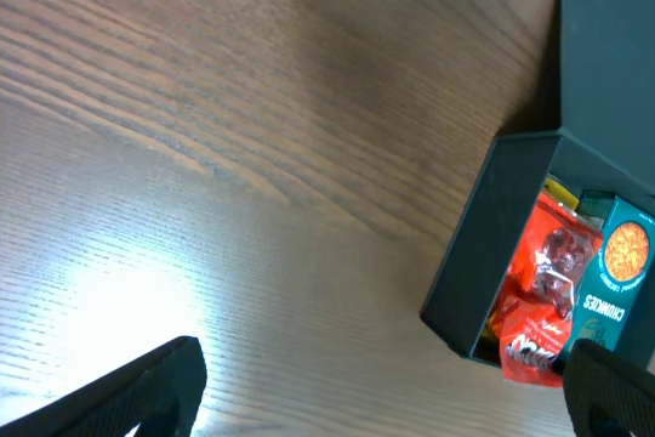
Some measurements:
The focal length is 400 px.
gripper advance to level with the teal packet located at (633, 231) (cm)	25.8
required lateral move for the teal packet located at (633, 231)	right
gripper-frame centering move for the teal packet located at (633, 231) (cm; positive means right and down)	(23.9, 10.1)
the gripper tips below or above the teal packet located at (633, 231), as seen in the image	below
